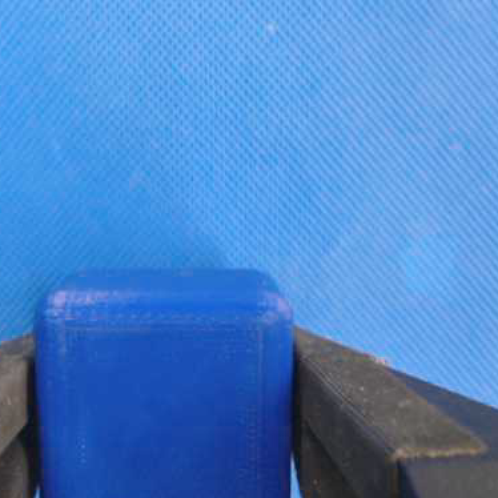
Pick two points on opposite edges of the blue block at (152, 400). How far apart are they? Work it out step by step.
Real size ~ 4.0 cm
Endpoints: (36, 400), (292, 400)
Apparent size = 292 - 36 = 256 px
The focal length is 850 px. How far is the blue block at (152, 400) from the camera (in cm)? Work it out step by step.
Depth = focal length * real size / apparent size = 850 * 4.0 / 256 = 13.3 cm
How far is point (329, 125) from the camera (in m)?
0.163
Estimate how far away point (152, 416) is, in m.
0.132
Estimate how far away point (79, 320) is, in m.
0.129
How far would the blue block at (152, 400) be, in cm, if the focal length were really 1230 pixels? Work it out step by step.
Depth = focal length * real size / apparent size = 1230 * 4.0 / 256 = 19.2 cm
